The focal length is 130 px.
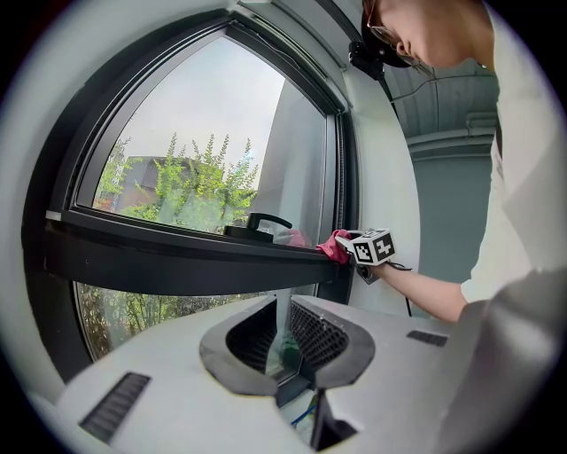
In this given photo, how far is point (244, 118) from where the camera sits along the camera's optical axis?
1.131 ft

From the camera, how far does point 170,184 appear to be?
0.246m

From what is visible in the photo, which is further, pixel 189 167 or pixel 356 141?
pixel 356 141

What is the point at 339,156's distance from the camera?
0.519 m

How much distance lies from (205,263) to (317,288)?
0.476 metres

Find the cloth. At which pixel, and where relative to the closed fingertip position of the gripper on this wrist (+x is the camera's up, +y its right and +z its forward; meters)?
(335,246), offset (-0.006, 0.173, 0.324)

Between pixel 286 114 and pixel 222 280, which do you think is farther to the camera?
pixel 286 114

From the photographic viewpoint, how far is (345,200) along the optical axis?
494 millimetres

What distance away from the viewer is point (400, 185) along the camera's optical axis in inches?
15.25

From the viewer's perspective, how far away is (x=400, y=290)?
9.29 inches

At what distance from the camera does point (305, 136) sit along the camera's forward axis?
55.0 cm

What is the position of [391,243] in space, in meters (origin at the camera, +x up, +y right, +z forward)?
(-0.031, 0.249, 0.255)

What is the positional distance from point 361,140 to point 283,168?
0.428 meters

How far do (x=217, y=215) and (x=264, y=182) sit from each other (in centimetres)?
18.9

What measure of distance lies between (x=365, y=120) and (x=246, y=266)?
33.18 inches

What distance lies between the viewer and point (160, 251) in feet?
0.473

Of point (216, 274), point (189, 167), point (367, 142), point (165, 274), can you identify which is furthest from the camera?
point (367, 142)

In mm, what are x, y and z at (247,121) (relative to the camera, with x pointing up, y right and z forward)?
(347, -110, 352)
